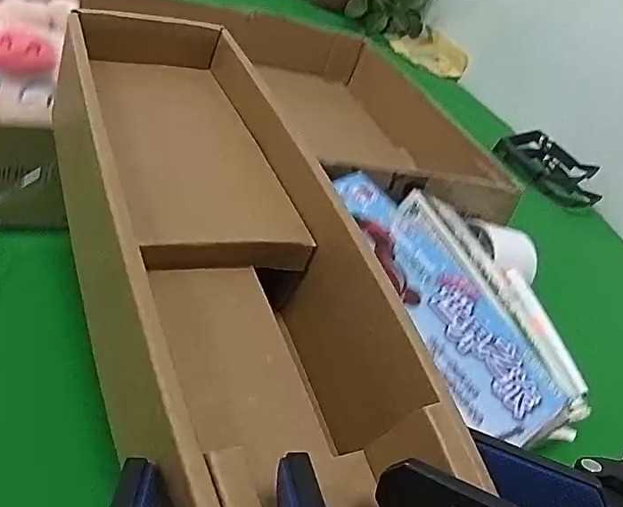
Prompt: Does the gap between the lens and the long open cardboard box located at (220, 244) exceed 41cm?
Response: No.

Prompt: What depth does the camera see the colourful board game box located at (470, 323) at? Reply in plain English.
Response: I'd say 27.5cm.

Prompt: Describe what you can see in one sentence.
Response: Open, empty brown cardboard boxes sit on a green surface beside a blue printed box, a white roll and a black plastic-looking object, with something pink at the left edge and dark gripper parts along the bottom.

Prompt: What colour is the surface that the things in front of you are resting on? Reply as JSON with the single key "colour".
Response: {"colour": "green"}

